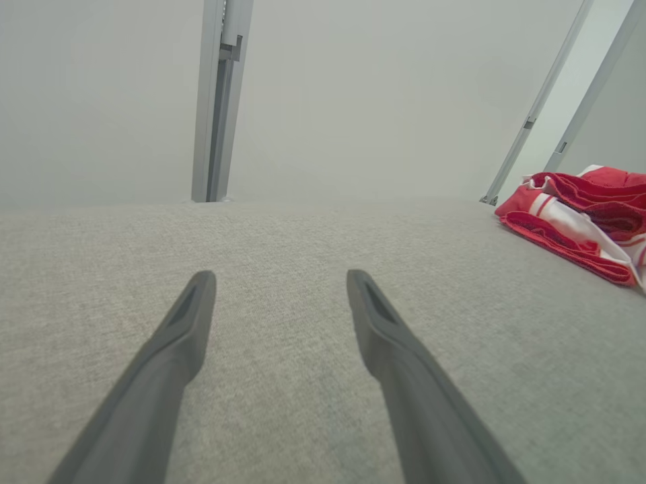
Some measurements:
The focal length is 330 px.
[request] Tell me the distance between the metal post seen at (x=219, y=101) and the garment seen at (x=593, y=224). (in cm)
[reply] approximately 49.7 centimetres
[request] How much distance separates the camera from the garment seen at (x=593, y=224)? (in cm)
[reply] approximately 34.8 centimetres
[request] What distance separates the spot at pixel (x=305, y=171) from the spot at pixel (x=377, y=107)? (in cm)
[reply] approximately 20.1 centimetres
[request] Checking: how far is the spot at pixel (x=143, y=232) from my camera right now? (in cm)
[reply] approximately 19.9 centimetres
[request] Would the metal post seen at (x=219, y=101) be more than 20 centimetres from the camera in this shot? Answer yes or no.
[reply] yes
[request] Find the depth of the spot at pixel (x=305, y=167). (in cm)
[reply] approximately 66.6 centimetres
